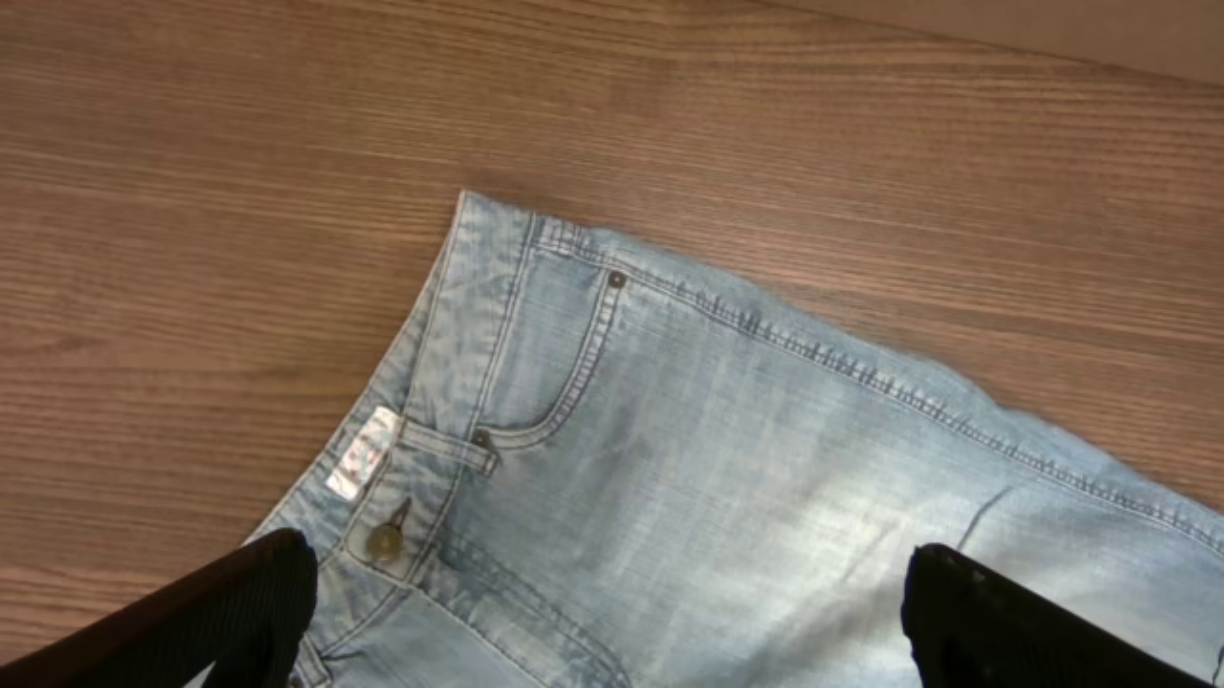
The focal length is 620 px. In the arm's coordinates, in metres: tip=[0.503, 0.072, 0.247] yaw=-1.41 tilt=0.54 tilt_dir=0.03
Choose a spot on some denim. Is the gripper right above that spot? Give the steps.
Denim: at (677, 467)
Where the gripper would land: (578, 444)
Gap right in the picture ~ 0.056 m
Gap up in the picture ~ -0.013 m
Picture right, in the arm's axes = (cos(yaw), sin(yaw)) = (cos(-1.41), sin(-1.41)) = (0.160, -0.987)
Picture up, in the arm's axes = (-sin(yaw), cos(yaw)) = (0.987, 0.160)
Move = gap right * picture right + gap up * picture up = 0.056 * (0.160, -0.987) + (-0.013) * (0.987, 0.160) = (-0.004, -0.057) m
Target = tip + move = (0.503, 0.072) + (-0.004, -0.057) = (0.499, 0.015) m
Distance to move = sqrt((-0.004)**2 + (-0.057)**2) = 0.057 m
Lined up (within 0.02 m)? 0.057 >= 0.02, so no
